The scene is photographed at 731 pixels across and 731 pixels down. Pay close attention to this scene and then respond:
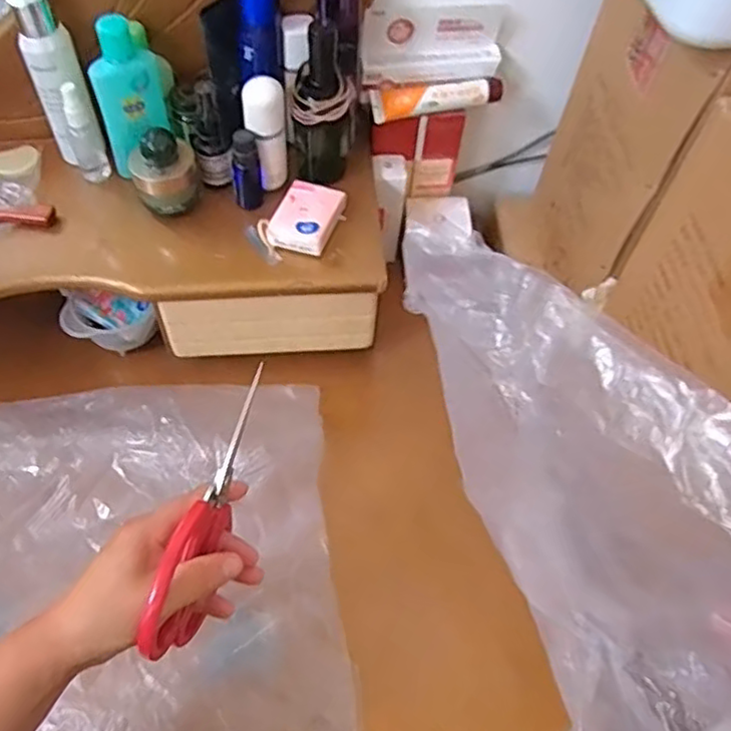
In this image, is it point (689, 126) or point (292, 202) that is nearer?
point (689, 126)

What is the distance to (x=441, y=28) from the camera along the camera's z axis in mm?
685

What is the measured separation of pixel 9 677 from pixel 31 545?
26.7cm

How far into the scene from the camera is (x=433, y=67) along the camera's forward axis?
70.5 centimetres

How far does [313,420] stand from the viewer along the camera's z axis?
2.190 feet

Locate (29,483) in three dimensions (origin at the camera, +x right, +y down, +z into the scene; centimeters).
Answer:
(-33.1, 11.7, 61.6)

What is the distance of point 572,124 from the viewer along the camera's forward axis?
708 millimetres

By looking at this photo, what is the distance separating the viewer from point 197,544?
16.27 inches

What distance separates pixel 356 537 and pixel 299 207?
314 mm

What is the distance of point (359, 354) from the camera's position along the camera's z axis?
742mm

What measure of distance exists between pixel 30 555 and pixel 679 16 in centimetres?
63.9

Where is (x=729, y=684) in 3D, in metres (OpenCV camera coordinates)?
(0.167, 0.150, 0.328)

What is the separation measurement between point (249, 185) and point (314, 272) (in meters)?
0.111

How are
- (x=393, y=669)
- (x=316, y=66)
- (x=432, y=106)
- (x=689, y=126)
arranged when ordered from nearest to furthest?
(x=689, y=126) < (x=393, y=669) < (x=316, y=66) < (x=432, y=106)

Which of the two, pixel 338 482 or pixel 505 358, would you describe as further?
pixel 338 482

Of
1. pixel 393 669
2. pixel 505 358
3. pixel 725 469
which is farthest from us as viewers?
pixel 393 669

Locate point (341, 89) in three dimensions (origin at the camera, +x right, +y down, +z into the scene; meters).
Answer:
(-0.026, -0.246, 0.626)

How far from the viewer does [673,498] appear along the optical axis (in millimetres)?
334

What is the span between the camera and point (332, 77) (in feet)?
2.020

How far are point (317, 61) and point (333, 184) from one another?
0.120 metres

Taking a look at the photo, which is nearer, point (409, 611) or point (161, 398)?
point (409, 611)

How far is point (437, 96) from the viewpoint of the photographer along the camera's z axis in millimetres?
699

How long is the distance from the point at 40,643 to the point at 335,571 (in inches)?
11.34
